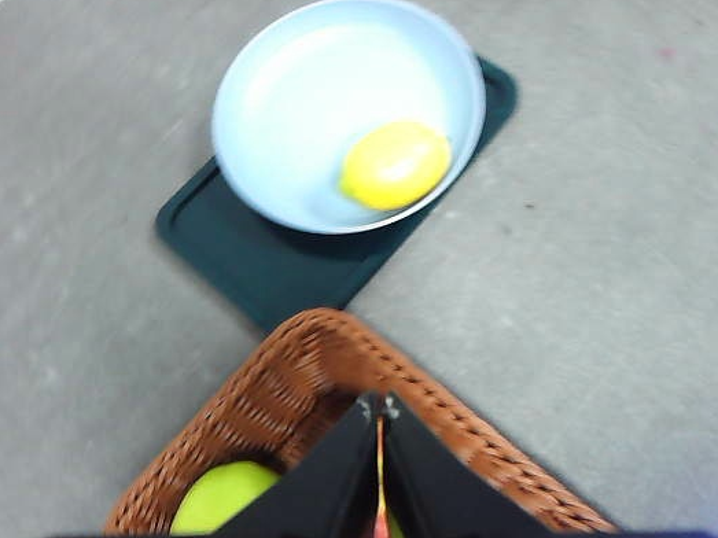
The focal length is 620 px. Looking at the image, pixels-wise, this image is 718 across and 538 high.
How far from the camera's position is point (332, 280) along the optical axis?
45.0 centimetres

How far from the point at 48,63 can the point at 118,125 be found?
107 mm

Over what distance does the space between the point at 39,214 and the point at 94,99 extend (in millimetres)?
113

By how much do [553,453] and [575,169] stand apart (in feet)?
0.661

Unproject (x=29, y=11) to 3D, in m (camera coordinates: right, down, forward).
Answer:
(-0.312, -0.244, 0.612)

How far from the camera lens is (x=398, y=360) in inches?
14.08

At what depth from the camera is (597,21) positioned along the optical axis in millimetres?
490

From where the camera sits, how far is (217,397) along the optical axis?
0.371m

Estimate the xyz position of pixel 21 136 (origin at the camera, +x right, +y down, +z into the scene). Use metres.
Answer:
(-0.293, -0.115, 0.558)

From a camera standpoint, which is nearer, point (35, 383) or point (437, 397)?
point (437, 397)

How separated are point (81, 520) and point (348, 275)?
245 millimetres

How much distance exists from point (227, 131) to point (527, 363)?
0.284m

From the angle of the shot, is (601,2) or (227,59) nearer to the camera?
(601,2)

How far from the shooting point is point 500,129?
0.472 meters

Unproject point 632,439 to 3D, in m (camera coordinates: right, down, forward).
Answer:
(0.168, 0.105, 0.376)

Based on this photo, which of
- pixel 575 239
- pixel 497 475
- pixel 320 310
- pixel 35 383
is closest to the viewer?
pixel 497 475

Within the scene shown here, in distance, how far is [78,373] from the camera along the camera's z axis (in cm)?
46.4

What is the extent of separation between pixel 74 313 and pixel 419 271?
0.867ft

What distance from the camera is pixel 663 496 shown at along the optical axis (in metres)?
0.362

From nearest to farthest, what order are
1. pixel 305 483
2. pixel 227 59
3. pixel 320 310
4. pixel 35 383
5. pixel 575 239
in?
1. pixel 305 483
2. pixel 320 310
3. pixel 575 239
4. pixel 35 383
5. pixel 227 59

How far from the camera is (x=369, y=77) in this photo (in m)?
0.507

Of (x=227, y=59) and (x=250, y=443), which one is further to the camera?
(x=227, y=59)

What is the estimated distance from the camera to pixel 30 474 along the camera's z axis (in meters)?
0.443
